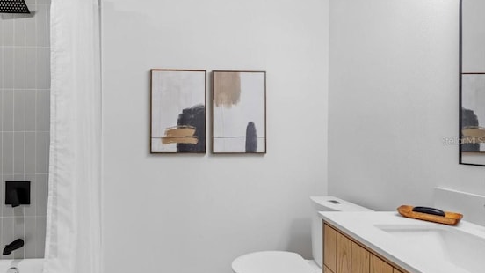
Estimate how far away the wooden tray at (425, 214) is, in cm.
123.9
